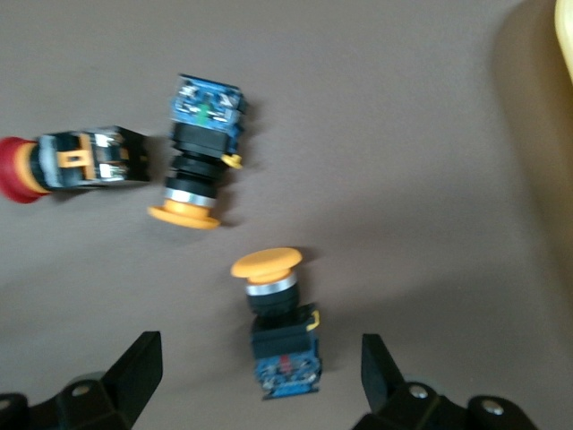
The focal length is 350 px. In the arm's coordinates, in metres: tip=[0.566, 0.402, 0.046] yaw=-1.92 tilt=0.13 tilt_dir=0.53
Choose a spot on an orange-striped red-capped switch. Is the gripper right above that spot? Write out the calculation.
Orange-striped red-capped switch: pixel (76, 161)
Going straight down, the gripper lands at: (272, 326)
Error right in the picture ≈ -0.101 m
Error up in the picture ≈ 0.089 m
Picture right, in the arm's axes = (cos(yaw), sin(yaw)) = (cos(-1.92), sin(-1.92)) = (-0.342, -0.940)
Picture up, in the arm's axes = (-sin(yaw), cos(yaw)) = (0.940, -0.342)
Move = error right · picture right + error up · picture up = -0.101 · (-0.342, -0.940) + 0.089 · (0.940, -0.342) = (0.118, 0.065) m
Goal = tip + move = (0.566, 0.402) + (0.118, 0.065) = (0.684, 0.467) m
Length of the move = √(0.118² + 0.065²) = 0.135 m
Lined up (within 0.02 m)? 0.135 ≥ 0.02, so no
